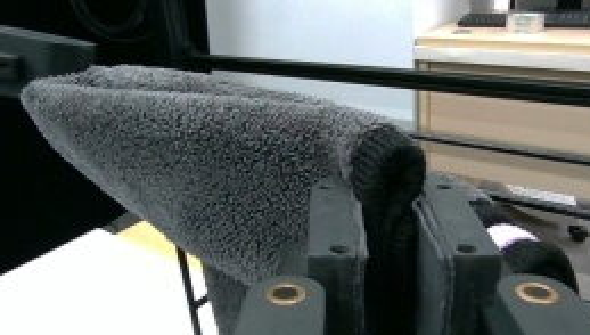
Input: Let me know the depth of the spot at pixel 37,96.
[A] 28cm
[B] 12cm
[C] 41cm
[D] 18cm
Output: D
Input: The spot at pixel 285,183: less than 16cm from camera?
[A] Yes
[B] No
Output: A
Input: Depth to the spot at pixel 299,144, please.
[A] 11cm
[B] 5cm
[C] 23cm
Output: A
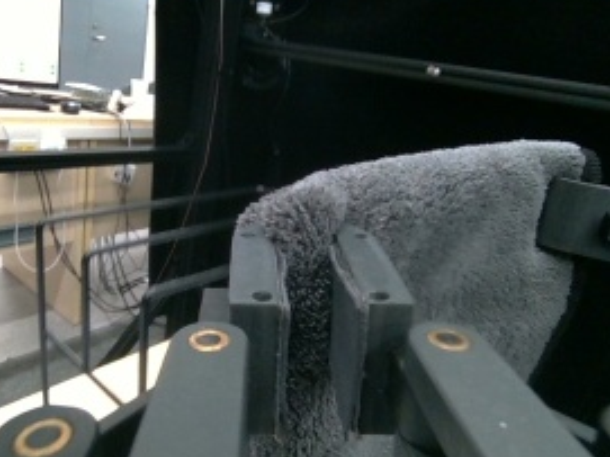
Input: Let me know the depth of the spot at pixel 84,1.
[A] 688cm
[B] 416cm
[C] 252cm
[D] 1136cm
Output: B
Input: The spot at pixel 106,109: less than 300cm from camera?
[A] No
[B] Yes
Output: B
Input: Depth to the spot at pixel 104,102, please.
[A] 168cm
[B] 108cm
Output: A
